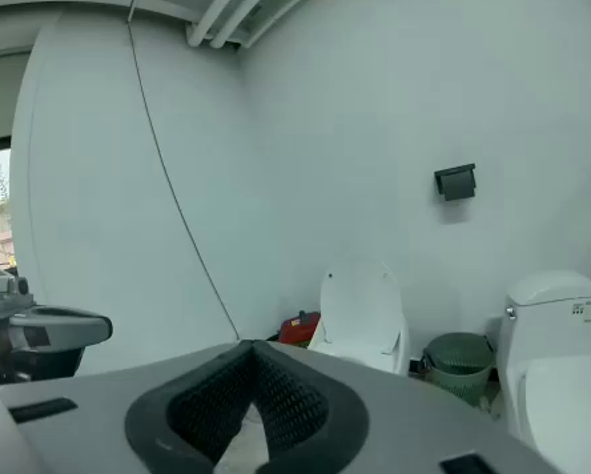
1. By how much does the camera's distance to the spot at pixel (292,245) exceed its distance to the spot at pixel (177,133), in m? A rough figure will do.
0.5 meters
2. Camera-to-spot at pixel (360,195) range, in m? A rough figure will do.
1.2 meters
3. Compute the norm of the vector from the spot at pixel (177,133) to the spot at pixel (220,79). Use m. A rough figure will do.
0.7 meters
4. Depth reading at the spot at pixel (232,225), in m? A rough figure will do.
1.2 meters
5. What's the depth of the spot at pixel (220,79) in this frame, in m? A rough figure will do.
1.3 meters
6. what depth is the spot at pixel (284,176) at
Use m. A rough figure will do.
1.4 meters
7. Give me the direct distance from the spot at pixel (284,176) to the spot at pixel (232,225). Use m. A rough figure will do.
0.5 meters
8. what is distance of the spot at pixel (288,109) to the camera
Use m. A rough figure will do.
1.3 meters
